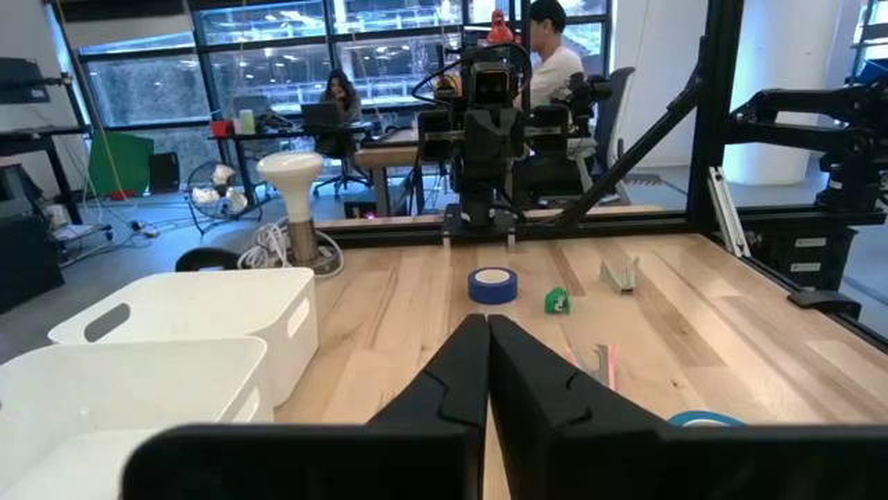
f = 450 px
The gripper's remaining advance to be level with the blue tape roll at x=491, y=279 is 41.7 cm.
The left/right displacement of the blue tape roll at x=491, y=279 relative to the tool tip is 4.4 cm to the right.
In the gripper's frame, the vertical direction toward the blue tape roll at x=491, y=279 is down.
